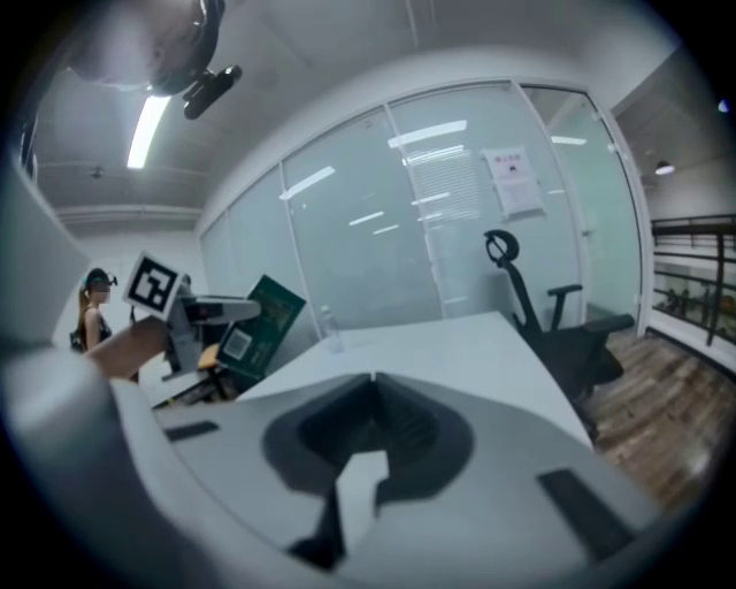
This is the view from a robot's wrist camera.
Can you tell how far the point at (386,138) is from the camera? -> About 40.5 inches.
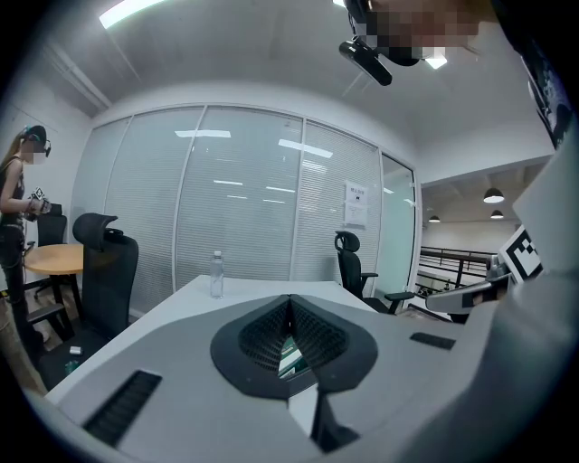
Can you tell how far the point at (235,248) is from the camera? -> About 44.2 inches.
